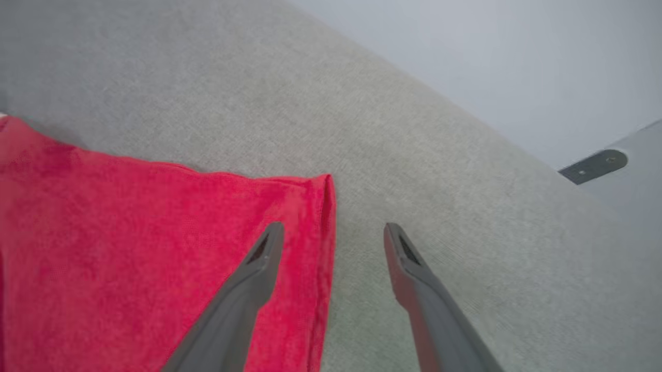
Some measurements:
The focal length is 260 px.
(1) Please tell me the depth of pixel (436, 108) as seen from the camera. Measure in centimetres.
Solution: Estimated at 25.6 centimetres.
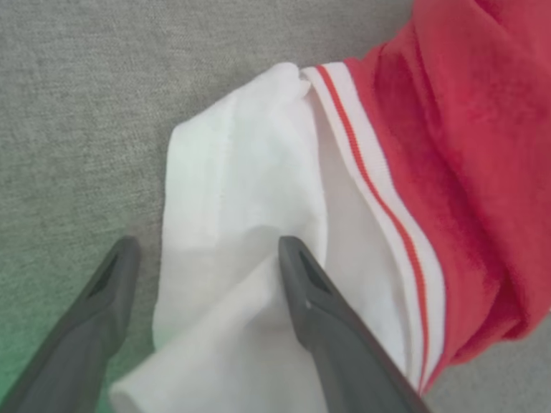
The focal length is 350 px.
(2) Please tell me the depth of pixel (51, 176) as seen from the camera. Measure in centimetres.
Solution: Estimated at 10.3 centimetres.
